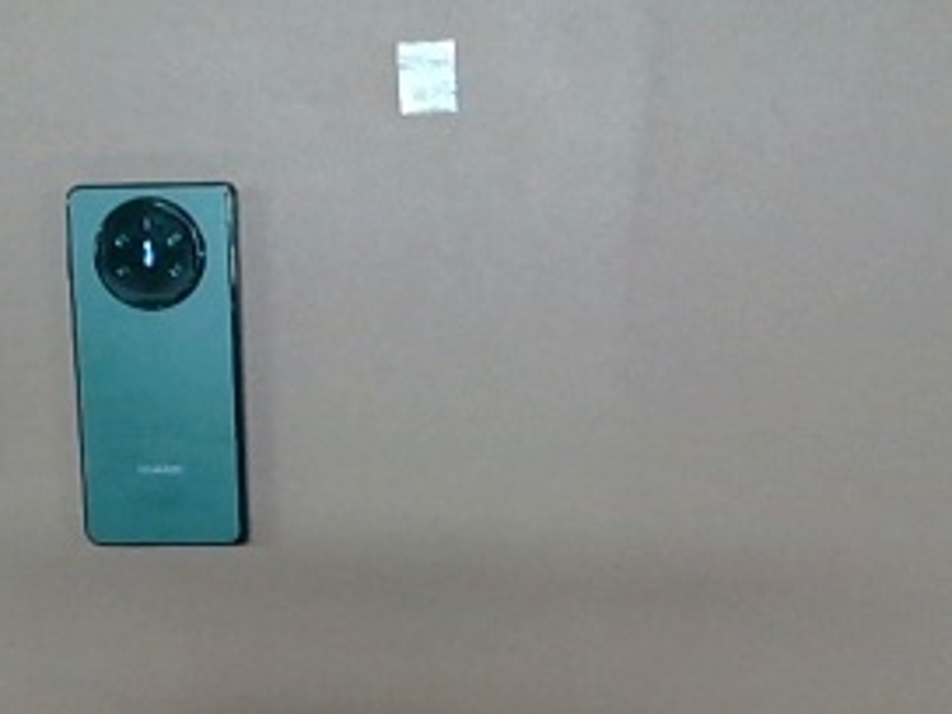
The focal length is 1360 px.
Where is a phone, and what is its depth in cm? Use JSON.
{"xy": [155, 243], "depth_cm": 57.6}
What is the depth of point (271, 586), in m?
0.609
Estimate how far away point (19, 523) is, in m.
0.604
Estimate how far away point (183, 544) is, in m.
0.603
